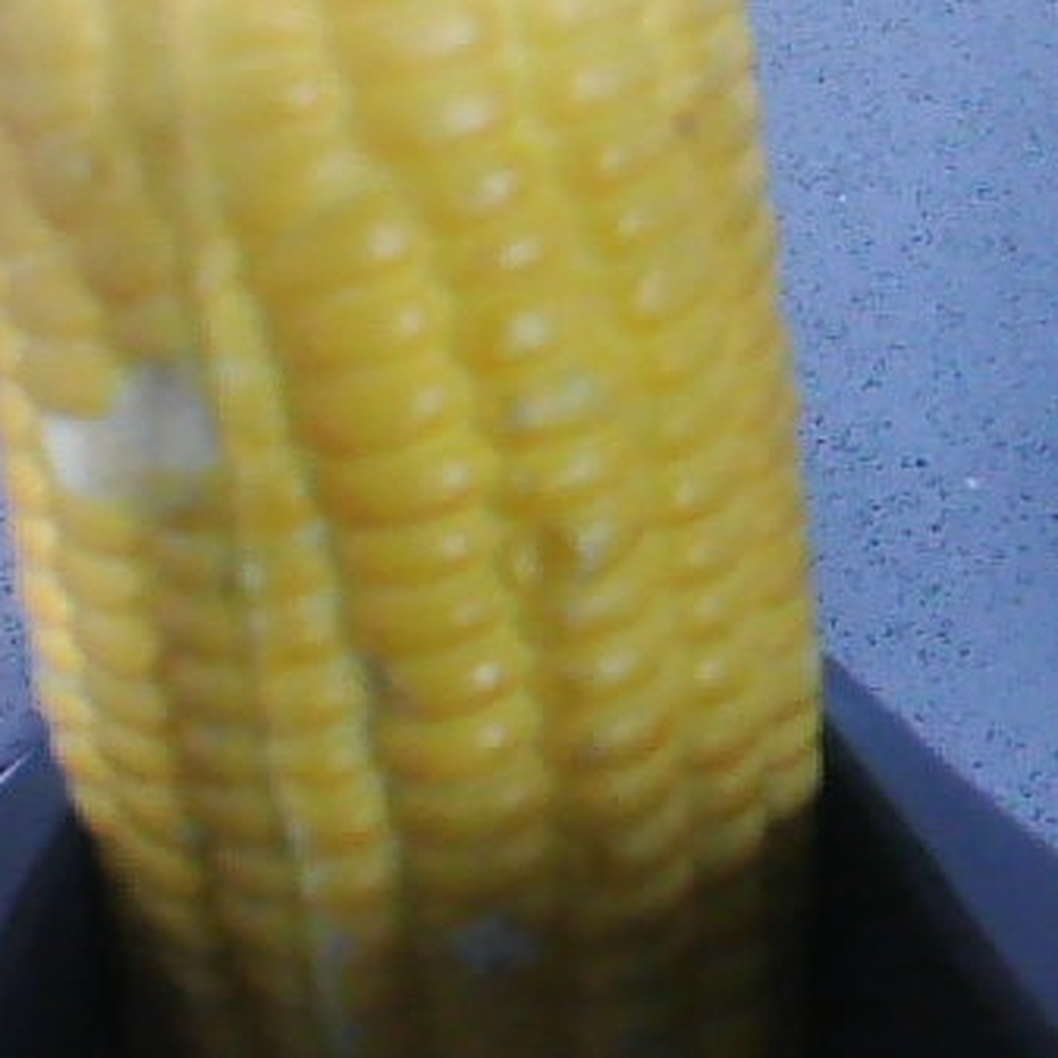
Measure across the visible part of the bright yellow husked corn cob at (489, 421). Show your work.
Real size ≈ 4.5 cm
Edges: (8, 490), (785, 379)
Size in the image = √((785 - 8)² + (490 - 379)²) = 785 px
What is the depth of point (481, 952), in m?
0.091
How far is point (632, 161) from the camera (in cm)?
8.2
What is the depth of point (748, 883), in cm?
9.7
